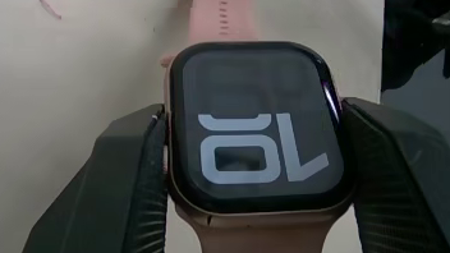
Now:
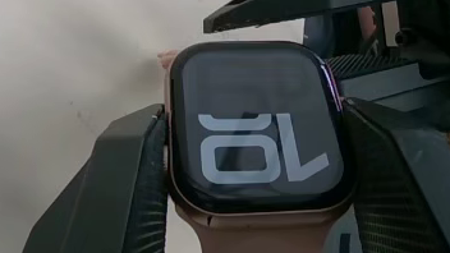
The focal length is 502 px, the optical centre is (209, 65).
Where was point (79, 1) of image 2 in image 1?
out of view
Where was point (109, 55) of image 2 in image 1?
out of view
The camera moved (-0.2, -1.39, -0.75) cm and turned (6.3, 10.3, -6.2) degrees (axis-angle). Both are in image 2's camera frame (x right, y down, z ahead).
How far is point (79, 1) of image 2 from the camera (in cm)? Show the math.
In image 1: out of view, so can't triangulate
Depth by eye ~ 18.3 cm
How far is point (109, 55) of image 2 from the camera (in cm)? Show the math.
In image 1: out of view, so can't triangulate
Depth by eye ~ 18.7 cm
